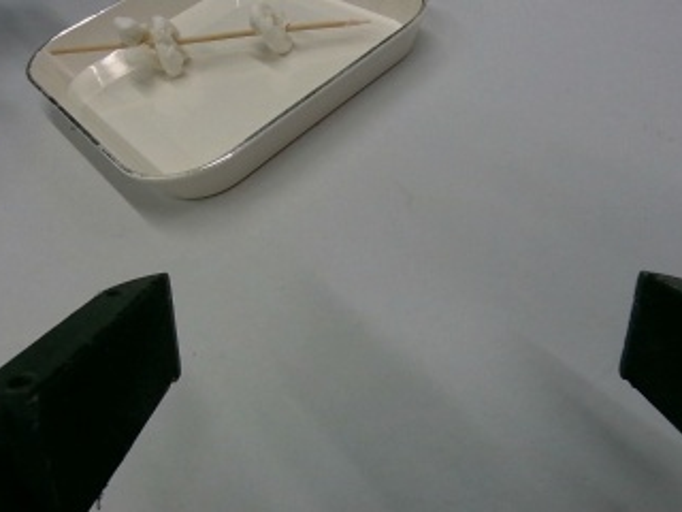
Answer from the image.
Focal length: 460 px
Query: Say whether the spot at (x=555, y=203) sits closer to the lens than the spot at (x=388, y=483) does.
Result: No.
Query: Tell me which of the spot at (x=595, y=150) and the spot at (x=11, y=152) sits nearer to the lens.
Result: The spot at (x=595, y=150).
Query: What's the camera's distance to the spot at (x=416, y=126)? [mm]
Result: 178 mm.
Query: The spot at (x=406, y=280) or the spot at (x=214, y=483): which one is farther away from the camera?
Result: The spot at (x=406, y=280).
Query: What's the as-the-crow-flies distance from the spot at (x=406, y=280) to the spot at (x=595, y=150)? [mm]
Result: 83 mm.
